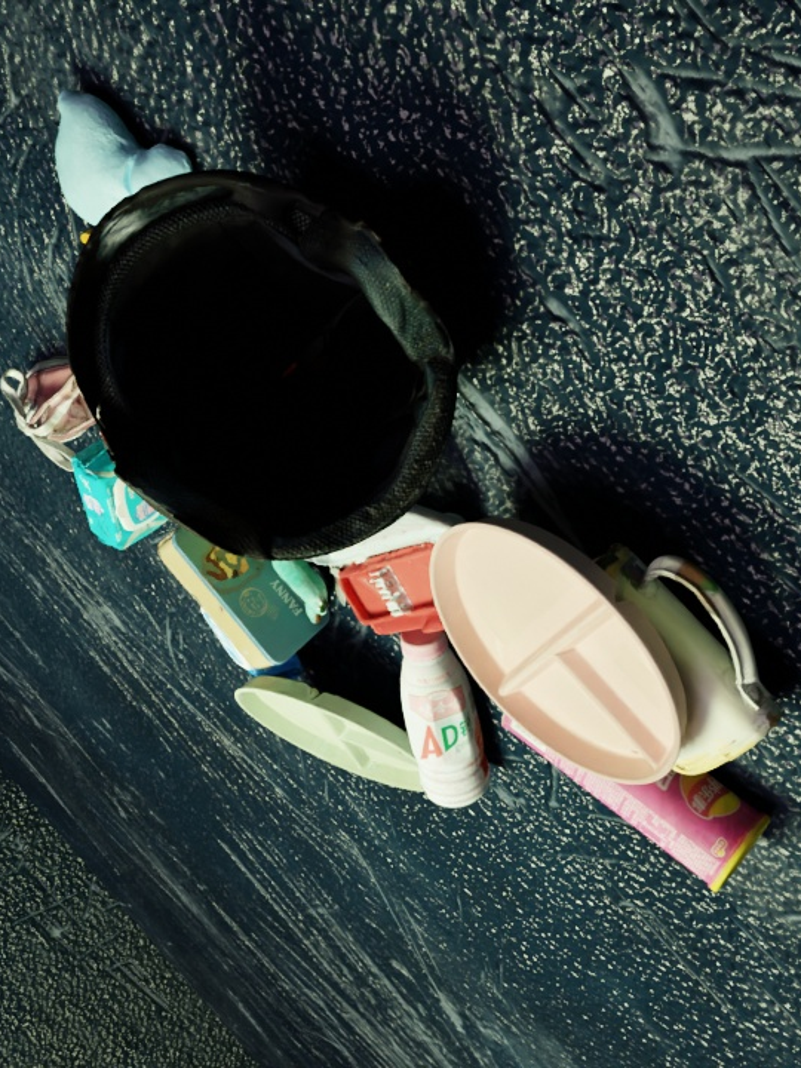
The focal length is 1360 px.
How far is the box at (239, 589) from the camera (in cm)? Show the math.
Edges: (174, 526), (292, 658)
Real size parallel to the image plane ≈ 17.7 cm
Apparent size = √((292 − 174)² + (658 − 526)²) = 177 px
Depth = focal length × real size / apparent size = 1360 × 17.7 / 177 = 136.0 cm
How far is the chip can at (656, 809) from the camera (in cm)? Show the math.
Edges: (504, 715), (722, 885)
Real size parallel to the image plane ≈ 21.8 cm
Apparent size = √((722 − 504)² + (885 − 715)²) = 276 px
Depth = focal length × real size / apparent size = 1360 × 21.8 / 276 = 107.4 cm
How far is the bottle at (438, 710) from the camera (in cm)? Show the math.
Edges: (424, 635), (457, 807)
Real size parallel to the image plane ≈ 16.2 cm
Apparent size = √((457 − 424)² + (807 − 635)²) = 175 px
Depth = focal length × real size / apparent size = 1360 × 16.2 / 175 = 125.9 cm
